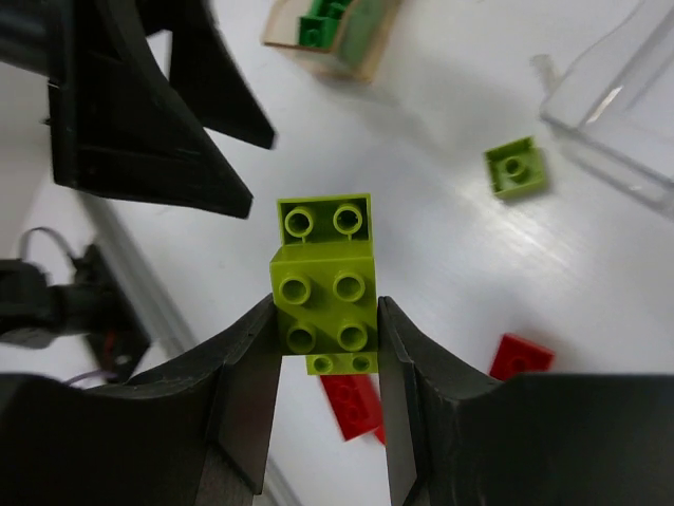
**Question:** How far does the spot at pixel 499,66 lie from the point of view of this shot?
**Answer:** 29.7 centimetres.

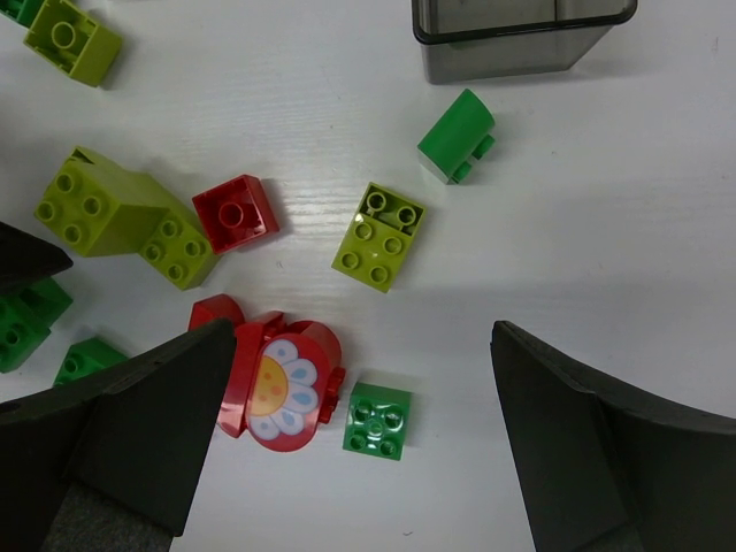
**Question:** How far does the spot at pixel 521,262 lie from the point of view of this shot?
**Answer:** 23.5 centimetres.

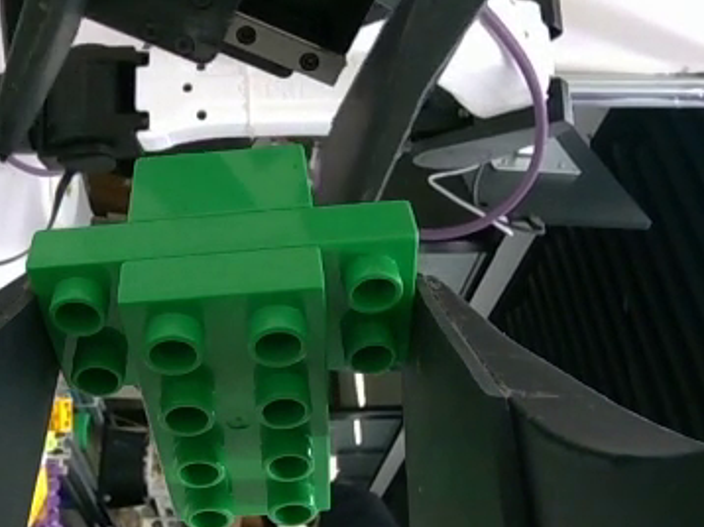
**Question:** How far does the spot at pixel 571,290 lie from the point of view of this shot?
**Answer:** 423.5 centimetres.

